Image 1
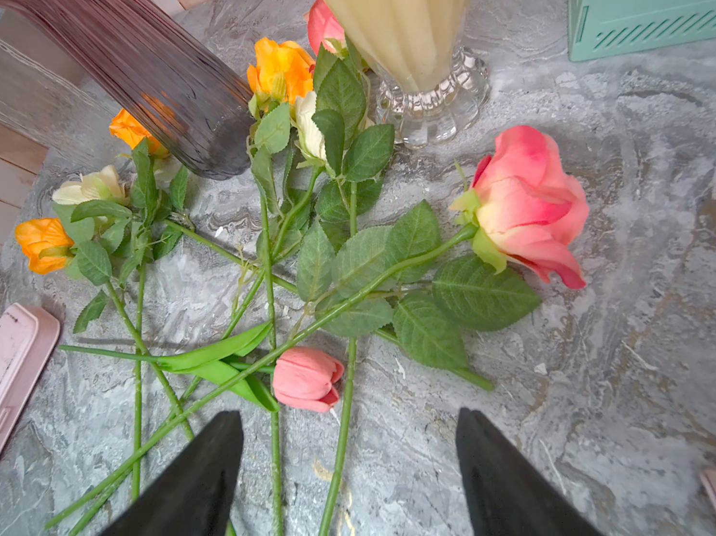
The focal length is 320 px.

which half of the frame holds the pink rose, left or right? Right.
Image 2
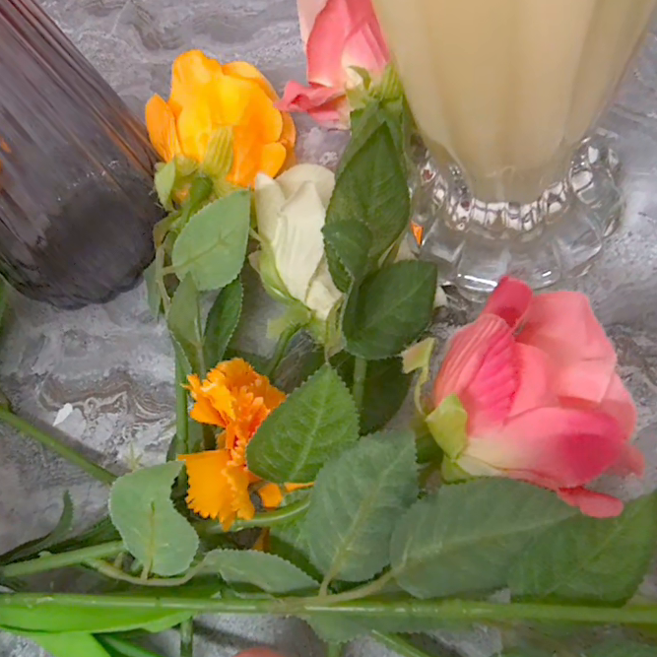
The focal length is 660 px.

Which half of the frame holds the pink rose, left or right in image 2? Right.
